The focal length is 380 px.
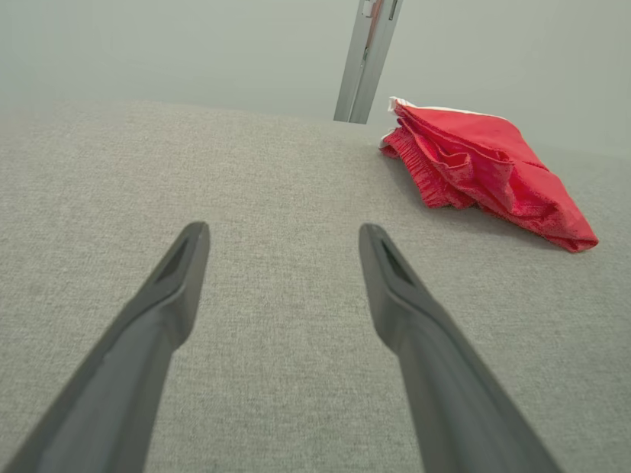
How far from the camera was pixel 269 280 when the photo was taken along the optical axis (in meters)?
0.239

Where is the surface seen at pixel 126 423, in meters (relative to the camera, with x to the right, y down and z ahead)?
(-0.031, 0.031, 0.059)

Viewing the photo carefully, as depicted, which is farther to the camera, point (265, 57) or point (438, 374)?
point (265, 57)

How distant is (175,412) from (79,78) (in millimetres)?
771

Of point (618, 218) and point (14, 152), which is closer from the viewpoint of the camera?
point (14, 152)

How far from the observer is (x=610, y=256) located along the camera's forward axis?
1.102ft

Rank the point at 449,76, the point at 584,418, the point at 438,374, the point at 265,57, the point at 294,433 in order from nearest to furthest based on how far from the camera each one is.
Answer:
the point at 438,374, the point at 294,433, the point at 584,418, the point at 265,57, the point at 449,76

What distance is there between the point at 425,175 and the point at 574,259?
0.136 m

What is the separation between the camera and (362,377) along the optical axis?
20.8 centimetres

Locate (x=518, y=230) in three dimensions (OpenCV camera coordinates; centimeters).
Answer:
(17.3, -0.6, 33.5)

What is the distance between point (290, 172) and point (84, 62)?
0.616m

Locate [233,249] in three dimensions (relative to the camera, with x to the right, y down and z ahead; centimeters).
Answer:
(-5.6, 0.9, 25.2)

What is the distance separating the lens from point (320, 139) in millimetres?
416

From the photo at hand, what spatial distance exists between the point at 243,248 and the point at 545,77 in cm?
83.9

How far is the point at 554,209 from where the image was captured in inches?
12.02

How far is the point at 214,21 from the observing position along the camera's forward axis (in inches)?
25.76

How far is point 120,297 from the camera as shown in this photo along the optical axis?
207 mm

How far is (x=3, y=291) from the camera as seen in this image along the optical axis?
7.59 inches

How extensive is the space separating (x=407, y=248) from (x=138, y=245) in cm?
19.4

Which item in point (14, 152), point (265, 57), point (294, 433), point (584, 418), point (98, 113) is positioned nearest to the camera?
point (294, 433)

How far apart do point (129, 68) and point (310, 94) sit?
0.374 meters

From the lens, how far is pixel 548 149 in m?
0.545

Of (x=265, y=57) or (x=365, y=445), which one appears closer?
(x=365, y=445)
